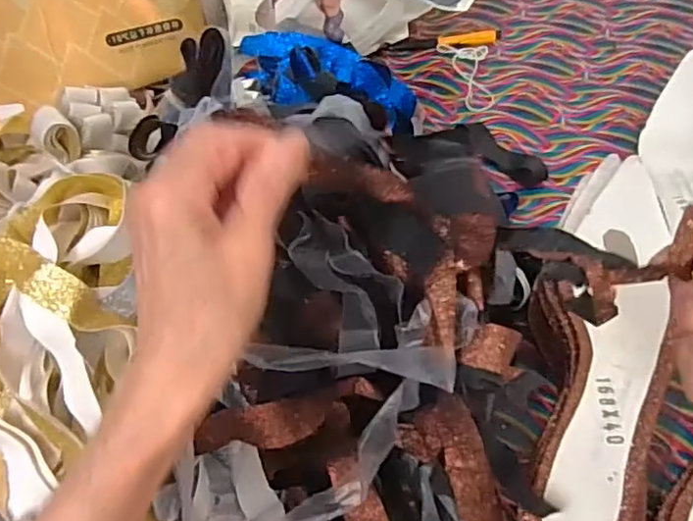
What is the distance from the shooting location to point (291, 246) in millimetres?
381

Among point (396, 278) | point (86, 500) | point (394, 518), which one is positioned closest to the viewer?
point (86, 500)

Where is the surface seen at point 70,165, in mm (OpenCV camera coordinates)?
(-229, -80, 521)

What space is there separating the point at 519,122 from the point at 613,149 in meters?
0.097

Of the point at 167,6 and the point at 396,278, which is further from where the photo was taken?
the point at 167,6

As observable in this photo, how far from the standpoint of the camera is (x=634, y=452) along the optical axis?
0.367 metres

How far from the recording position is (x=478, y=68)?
0.709m

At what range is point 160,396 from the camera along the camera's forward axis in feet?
0.857

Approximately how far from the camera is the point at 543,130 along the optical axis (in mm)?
646

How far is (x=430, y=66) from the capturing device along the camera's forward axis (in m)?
0.716

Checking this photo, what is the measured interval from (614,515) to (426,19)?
2.006 ft

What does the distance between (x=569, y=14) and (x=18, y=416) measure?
0.710 m

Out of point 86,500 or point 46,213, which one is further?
point 46,213

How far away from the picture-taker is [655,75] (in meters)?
0.671

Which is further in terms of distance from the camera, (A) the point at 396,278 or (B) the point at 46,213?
(B) the point at 46,213

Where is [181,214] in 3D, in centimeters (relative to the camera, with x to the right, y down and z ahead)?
(-6.7, -1.9, 25.8)

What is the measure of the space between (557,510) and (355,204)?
20.9 cm

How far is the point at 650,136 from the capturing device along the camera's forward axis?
607mm

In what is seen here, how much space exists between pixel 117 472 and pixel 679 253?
24.0 centimetres

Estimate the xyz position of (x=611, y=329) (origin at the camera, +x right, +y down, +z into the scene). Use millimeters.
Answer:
(173, 44, 414)

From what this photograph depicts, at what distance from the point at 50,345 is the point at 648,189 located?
1.312ft

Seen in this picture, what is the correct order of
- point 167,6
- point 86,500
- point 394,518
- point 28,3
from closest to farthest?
point 86,500
point 394,518
point 28,3
point 167,6

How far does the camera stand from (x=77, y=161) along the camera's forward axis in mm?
524
